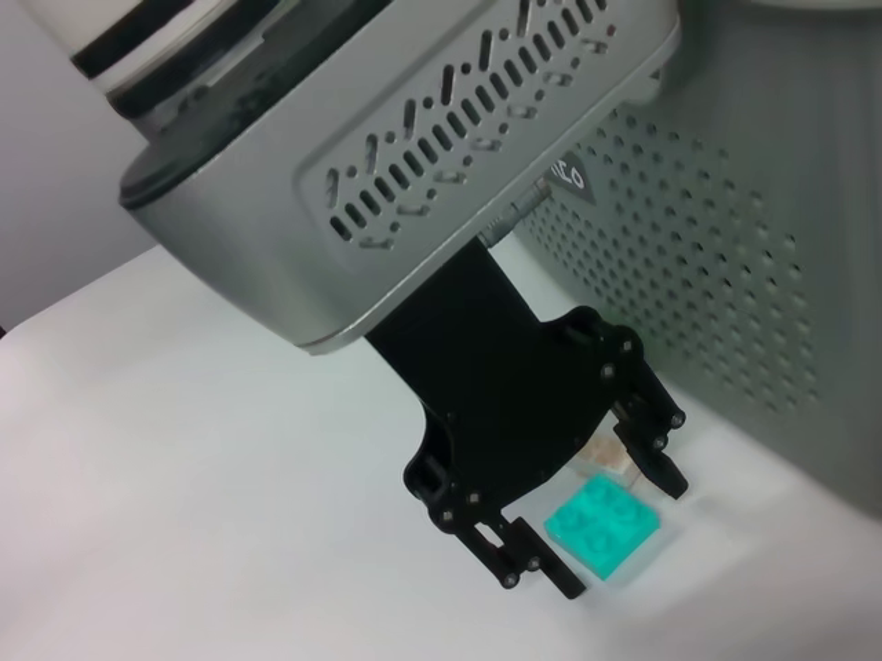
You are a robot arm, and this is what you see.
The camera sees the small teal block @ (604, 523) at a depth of 31.4 cm.
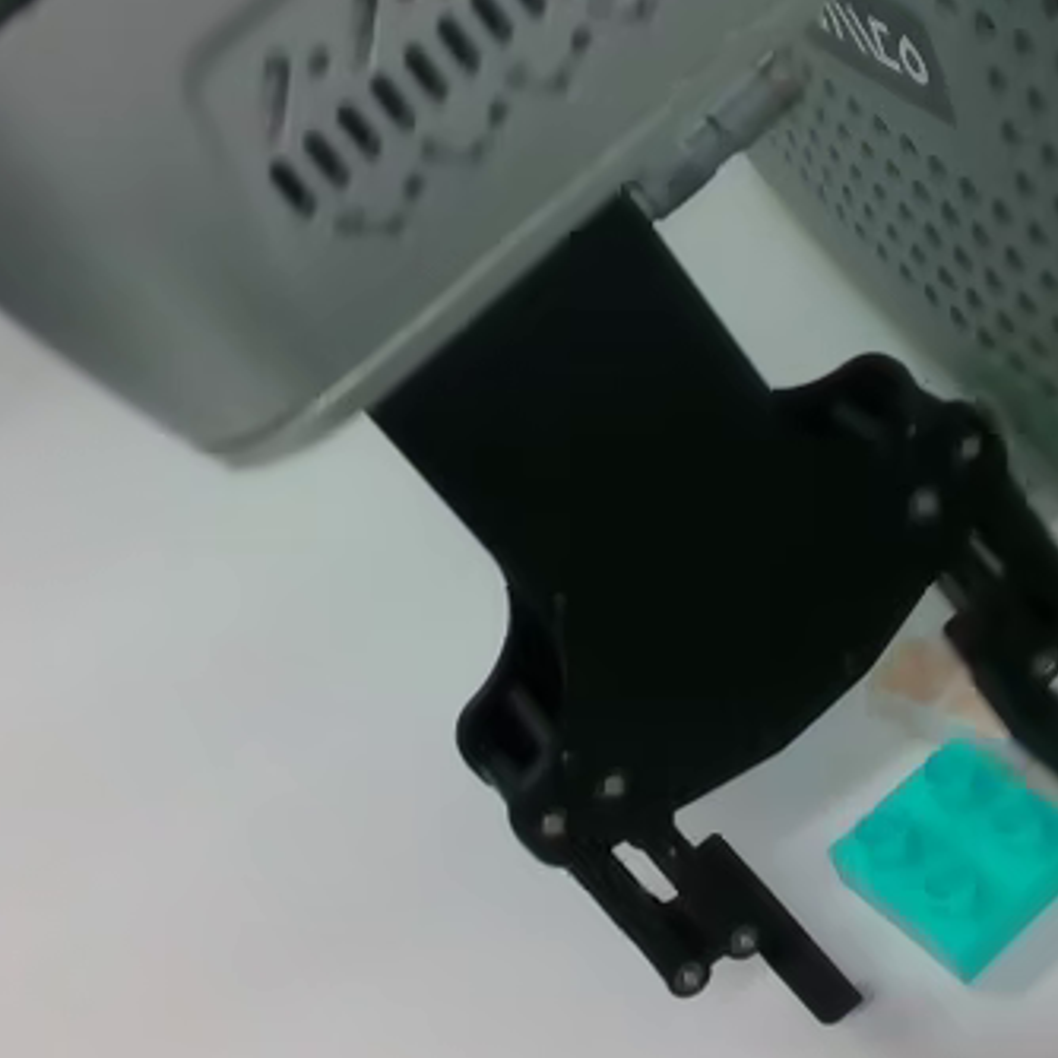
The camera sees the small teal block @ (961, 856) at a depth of 31.6 cm.
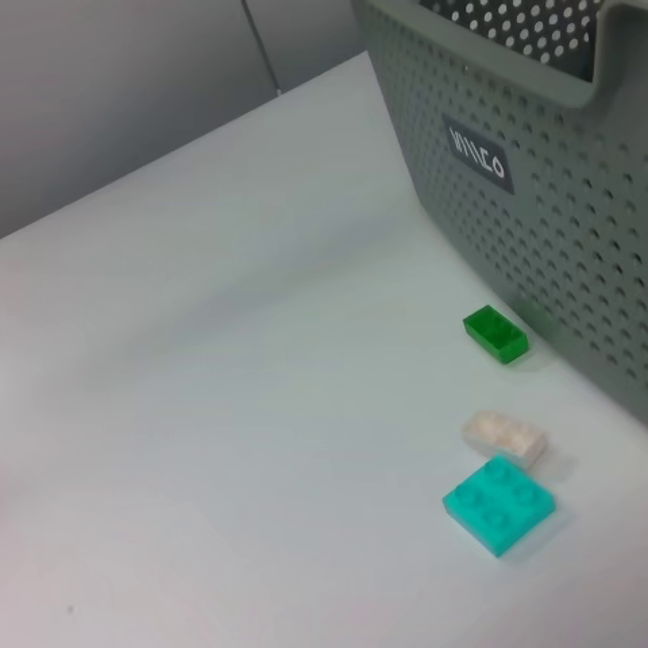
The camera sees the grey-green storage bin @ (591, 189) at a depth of 26.1 cm.
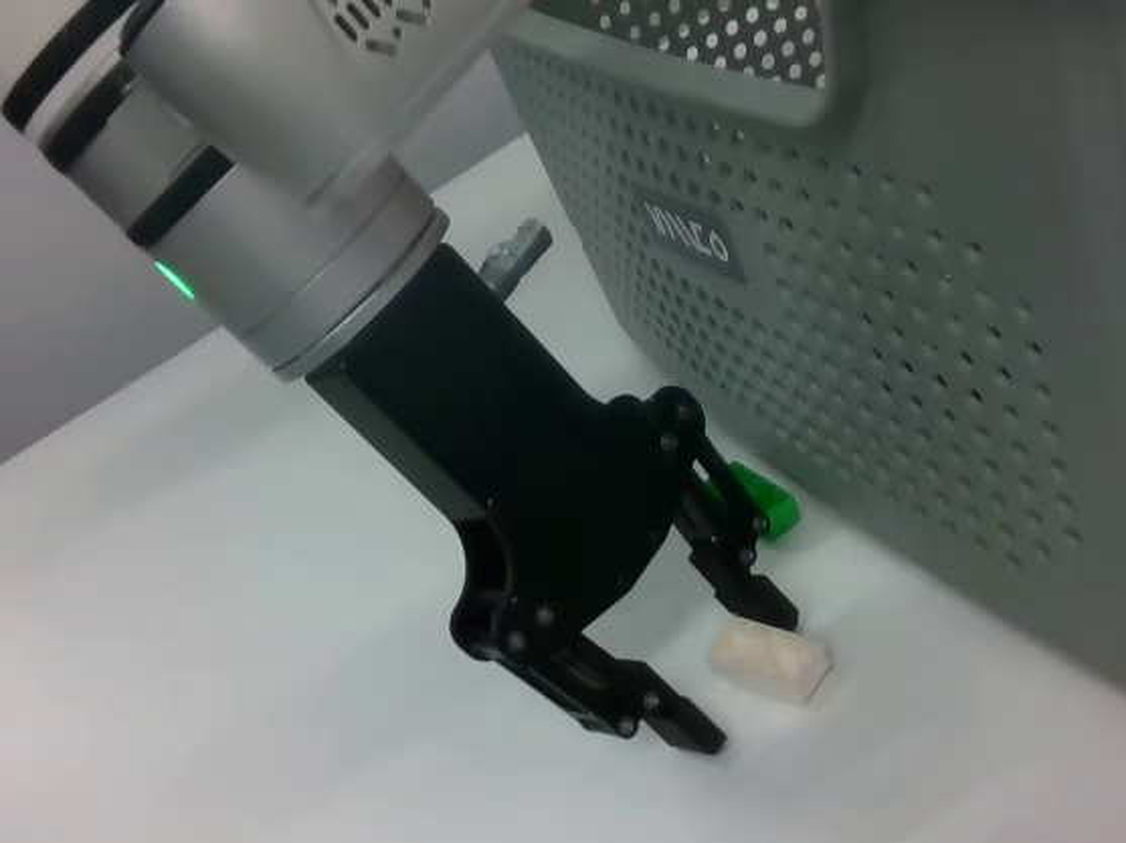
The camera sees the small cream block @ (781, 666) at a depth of 34.3 cm.
